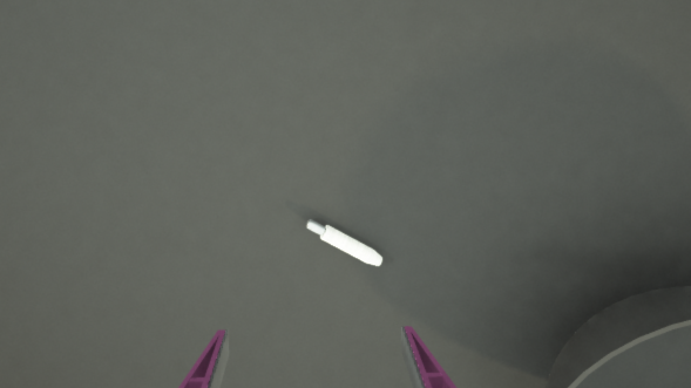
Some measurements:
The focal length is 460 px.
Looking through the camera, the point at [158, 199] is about 0.264 m away.
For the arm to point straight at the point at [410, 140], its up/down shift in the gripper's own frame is 0.056 m up.
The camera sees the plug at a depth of 0.257 m.
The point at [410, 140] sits 0.240 m from the camera.
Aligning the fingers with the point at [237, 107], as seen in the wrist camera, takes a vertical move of 0.073 m up.
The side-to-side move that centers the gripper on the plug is 0.018 m to the right.
